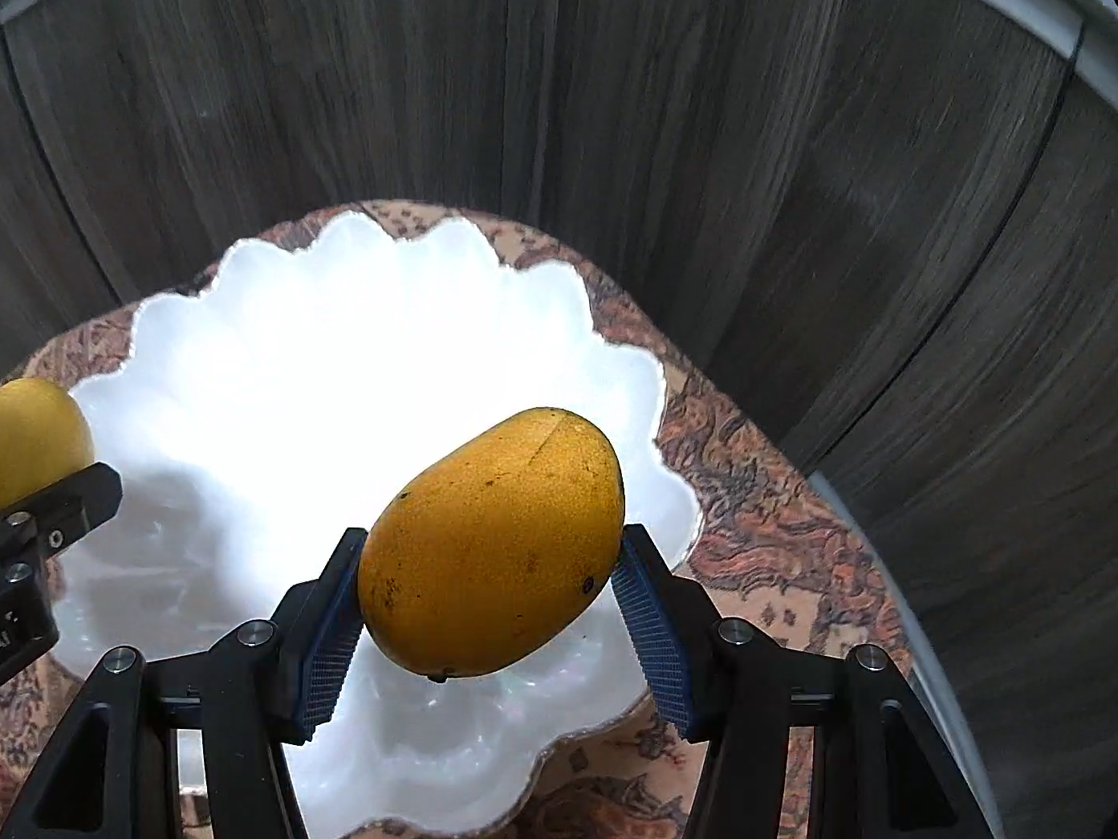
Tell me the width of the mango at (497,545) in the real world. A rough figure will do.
4 centimeters
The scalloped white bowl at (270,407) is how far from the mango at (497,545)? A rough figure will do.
20 centimeters
